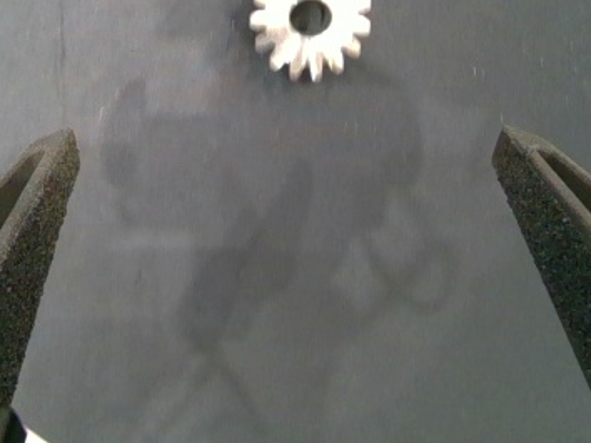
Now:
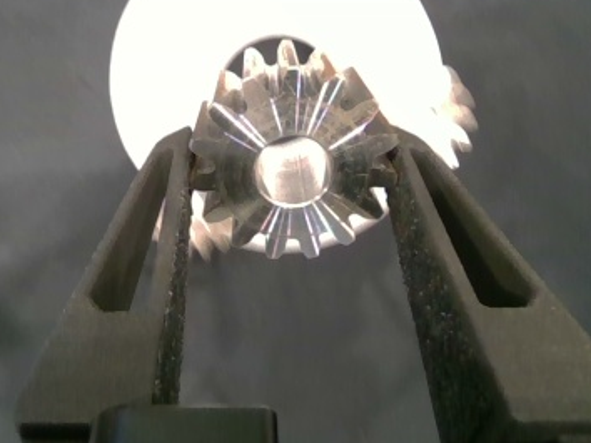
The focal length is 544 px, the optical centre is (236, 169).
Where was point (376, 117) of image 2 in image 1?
moved
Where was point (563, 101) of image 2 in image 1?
out of view
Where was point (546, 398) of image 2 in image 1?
on the gripper
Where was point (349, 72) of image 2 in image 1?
moved
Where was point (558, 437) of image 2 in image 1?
on the gripper
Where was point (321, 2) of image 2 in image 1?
out of view
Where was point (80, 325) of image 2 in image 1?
on the gripper
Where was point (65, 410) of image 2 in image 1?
on the gripper
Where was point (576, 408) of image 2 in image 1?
on the gripper
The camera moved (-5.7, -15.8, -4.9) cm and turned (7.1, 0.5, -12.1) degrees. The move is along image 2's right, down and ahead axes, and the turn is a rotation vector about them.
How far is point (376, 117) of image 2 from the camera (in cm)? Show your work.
In image 1: it moved, so can't triangulate
Depth by eye ~ 11.1 cm
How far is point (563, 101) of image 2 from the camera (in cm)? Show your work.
In image 1: out of view, so can't triangulate
Depth by eye ~ 23.0 cm
